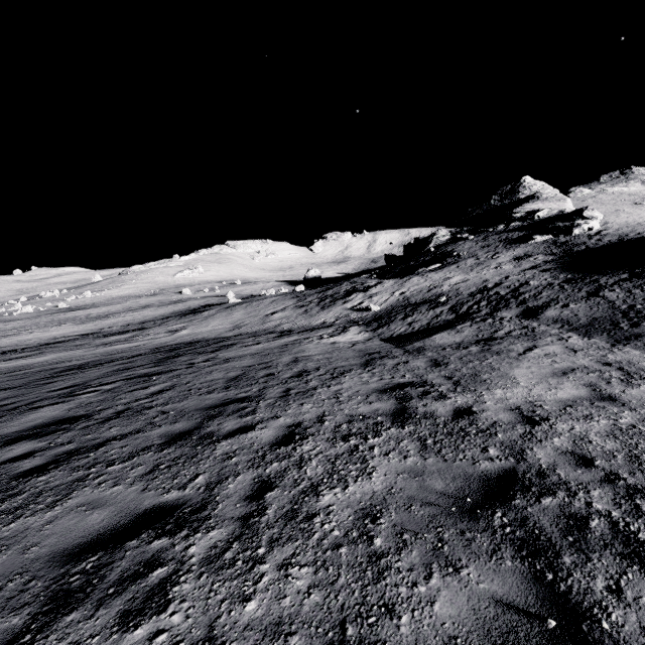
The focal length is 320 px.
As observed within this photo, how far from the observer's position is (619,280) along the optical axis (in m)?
15.7

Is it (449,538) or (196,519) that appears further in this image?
(196,519)

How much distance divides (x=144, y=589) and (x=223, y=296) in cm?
6139

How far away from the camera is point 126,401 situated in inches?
348

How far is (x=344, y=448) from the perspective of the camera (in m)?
4.96

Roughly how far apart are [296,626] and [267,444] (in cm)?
299

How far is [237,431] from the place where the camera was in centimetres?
592

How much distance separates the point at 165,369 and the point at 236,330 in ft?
38.1

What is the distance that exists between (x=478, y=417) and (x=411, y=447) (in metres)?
1.71

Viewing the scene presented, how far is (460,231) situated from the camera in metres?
53.5

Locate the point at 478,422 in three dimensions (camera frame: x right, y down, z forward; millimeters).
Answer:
(2684, 1728, 5559)

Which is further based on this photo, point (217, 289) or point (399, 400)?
point (217, 289)

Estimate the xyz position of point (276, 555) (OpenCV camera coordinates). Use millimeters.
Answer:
(-431, 2193, 3031)

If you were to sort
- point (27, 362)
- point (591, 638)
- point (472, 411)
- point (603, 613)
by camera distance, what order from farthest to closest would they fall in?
1. point (27, 362)
2. point (472, 411)
3. point (603, 613)
4. point (591, 638)

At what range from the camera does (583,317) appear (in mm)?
12852

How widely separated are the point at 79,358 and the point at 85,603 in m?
20.8

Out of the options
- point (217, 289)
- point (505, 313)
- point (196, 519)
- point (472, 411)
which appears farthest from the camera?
point (217, 289)

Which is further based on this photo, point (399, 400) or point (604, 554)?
point (399, 400)

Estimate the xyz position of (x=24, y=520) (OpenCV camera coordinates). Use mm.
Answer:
(-3661, 2435, 3965)

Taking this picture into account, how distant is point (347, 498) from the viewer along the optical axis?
12.4 feet

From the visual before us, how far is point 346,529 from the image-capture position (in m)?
3.30

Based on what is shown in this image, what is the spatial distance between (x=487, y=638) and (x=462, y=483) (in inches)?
72.4

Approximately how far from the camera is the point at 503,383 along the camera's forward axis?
291 inches
